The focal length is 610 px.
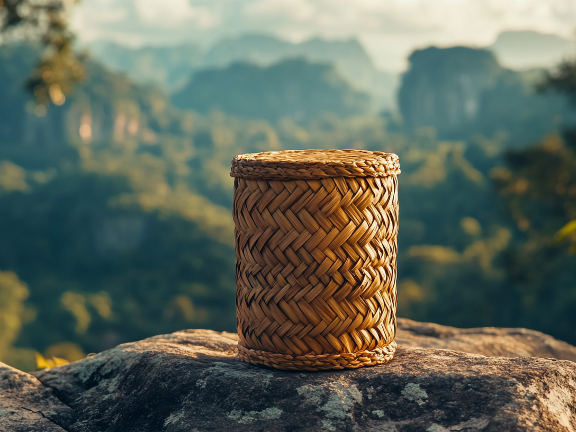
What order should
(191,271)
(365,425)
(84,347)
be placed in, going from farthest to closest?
1. (191,271)
2. (84,347)
3. (365,425)

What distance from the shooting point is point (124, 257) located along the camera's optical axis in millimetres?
70473

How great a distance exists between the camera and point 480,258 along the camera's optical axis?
1708 inches

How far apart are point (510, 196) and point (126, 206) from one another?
203 ft

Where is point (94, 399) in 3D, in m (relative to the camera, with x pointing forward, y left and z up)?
(2.14, 0.68, -0.65)

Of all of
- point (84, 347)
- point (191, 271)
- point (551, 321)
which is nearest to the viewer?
point (551, 321)

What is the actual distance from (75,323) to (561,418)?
5626 cm

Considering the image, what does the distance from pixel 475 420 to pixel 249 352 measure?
0.83 metres

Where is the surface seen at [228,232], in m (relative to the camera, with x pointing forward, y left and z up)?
(65.95, 6.42, -1.82)

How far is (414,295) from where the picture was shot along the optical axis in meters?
42.6

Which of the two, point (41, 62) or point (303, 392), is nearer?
point (303, 392)

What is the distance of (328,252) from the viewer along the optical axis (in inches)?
81.7

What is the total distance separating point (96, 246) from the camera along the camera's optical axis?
74293 millimetres

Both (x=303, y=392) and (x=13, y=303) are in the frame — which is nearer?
(x=303, y=392)

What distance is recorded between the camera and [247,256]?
7.25 feet

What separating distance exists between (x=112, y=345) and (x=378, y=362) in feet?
172

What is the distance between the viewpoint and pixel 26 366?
42.9 m

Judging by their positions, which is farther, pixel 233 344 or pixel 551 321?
pixel 551 321

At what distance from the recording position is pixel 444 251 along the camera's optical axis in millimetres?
50570

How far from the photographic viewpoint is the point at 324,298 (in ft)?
6.86

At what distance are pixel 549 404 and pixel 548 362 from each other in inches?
10.1

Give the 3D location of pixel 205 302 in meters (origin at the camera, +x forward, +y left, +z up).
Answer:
(55.64, 7.56, -7.90)

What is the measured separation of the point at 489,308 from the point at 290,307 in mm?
27764
